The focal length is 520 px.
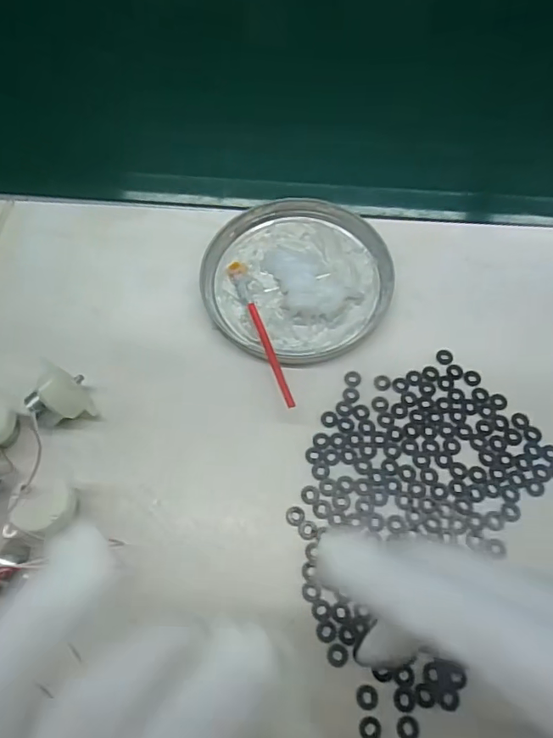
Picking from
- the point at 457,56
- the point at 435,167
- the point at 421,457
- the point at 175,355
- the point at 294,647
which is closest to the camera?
the point at 294,647

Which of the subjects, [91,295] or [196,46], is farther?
[196,46]

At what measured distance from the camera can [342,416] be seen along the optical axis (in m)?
0.32

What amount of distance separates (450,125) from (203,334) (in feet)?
2.64

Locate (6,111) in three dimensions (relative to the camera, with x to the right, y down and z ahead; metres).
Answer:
(-0.424, -0.404, 0.809)

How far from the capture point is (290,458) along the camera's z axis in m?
0.31

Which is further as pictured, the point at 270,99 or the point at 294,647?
the point at 270,99

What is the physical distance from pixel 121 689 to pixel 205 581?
150mm

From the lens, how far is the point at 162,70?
908 mm

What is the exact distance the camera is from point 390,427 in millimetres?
317

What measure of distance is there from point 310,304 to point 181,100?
775 mm

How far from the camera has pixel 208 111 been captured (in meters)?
0.97

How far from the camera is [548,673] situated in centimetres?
13.6

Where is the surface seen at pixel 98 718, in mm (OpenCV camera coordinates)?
(-43, 85, 126)

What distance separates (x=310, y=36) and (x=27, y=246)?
0.77 metres

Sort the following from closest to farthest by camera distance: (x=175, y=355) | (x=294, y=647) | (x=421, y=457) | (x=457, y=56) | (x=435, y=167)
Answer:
(x=294, y=647)
(x=421, y=457)
(x=175, y=355)
(x=457, y=56)
(x=435, y=167)

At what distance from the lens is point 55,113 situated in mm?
854

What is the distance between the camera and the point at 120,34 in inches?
33.46

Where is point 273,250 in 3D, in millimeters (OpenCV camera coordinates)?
(-2, -87, 378)

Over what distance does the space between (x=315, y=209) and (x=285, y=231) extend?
2.9cm

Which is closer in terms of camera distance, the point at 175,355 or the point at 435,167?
the point at 175,355

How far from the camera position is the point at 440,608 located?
0.14 meters

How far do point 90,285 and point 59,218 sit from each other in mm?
66
